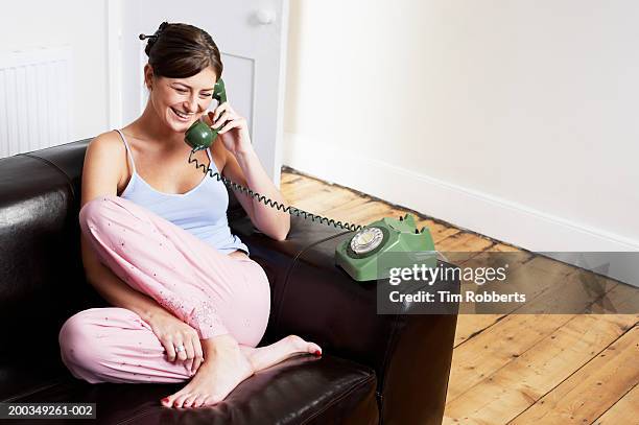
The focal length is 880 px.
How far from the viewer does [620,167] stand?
320cm

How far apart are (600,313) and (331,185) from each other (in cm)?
148

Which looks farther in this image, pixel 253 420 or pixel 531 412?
pixel 531 412

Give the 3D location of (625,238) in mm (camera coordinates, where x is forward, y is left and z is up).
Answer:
(3252, -1128, -96)

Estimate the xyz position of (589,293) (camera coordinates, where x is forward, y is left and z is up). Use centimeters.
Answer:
(320, -98, -29)

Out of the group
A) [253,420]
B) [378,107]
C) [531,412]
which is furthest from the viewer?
[378,107]

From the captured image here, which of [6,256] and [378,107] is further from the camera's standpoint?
[378,107]

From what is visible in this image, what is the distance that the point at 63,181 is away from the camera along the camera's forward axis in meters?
1.95

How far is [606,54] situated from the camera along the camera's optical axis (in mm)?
3139

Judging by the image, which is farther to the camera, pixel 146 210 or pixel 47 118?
pixel 47 118

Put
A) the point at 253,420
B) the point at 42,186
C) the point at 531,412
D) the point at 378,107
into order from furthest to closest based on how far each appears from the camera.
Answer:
the point at 378,107 > the point at 531,412 > the point at 42,186 > the point at 253,420

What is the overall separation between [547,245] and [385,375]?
5.75 feet

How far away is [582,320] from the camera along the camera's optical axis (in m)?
3.02

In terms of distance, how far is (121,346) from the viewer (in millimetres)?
1697

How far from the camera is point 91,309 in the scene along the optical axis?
68.4 inches

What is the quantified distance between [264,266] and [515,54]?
174 cm

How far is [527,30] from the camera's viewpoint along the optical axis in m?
3.31

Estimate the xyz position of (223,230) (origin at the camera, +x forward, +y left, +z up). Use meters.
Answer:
(2.08, 0.22, -0.04)

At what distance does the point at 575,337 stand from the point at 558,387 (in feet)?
1.14

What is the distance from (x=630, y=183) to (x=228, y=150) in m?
1.73

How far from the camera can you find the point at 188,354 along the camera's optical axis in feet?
5.71

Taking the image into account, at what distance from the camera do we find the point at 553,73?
3281mm

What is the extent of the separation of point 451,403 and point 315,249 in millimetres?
756
